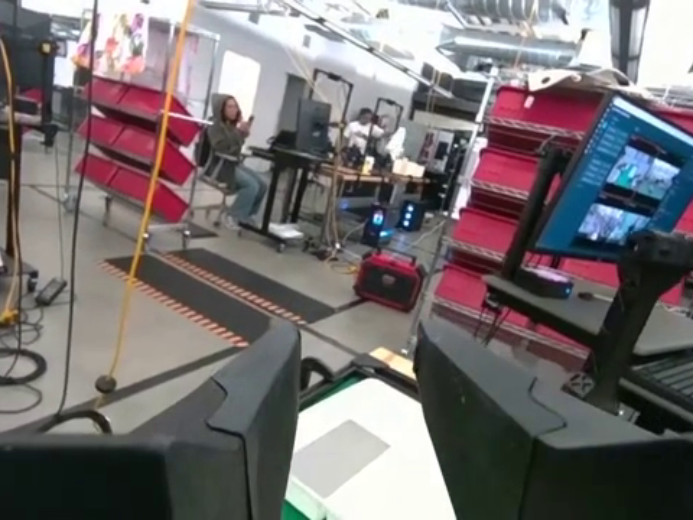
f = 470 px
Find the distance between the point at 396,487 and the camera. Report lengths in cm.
62.5 cm.
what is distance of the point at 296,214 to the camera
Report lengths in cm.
524.1 cm.
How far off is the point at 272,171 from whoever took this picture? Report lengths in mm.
4894 mm.
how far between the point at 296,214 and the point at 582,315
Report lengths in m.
4.236 m.
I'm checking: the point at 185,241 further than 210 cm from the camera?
Yes.
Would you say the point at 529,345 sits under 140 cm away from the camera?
No.
